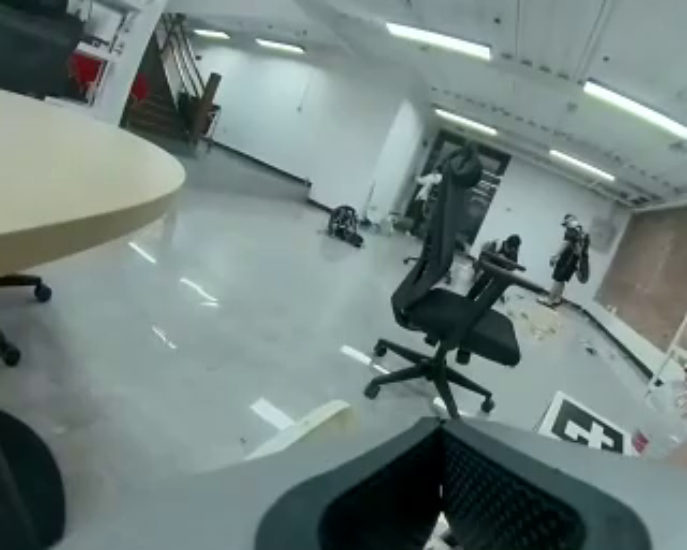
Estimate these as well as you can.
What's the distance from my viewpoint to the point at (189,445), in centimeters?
88.8 cm.

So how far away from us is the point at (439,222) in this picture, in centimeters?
I'd estimate 118.0 cm.

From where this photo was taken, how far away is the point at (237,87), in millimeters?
Close to 5741 mm.

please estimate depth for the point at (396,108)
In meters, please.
Looks like 4.657 m.

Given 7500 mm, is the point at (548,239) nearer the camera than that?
Yes.

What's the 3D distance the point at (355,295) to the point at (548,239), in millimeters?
~4364 mm

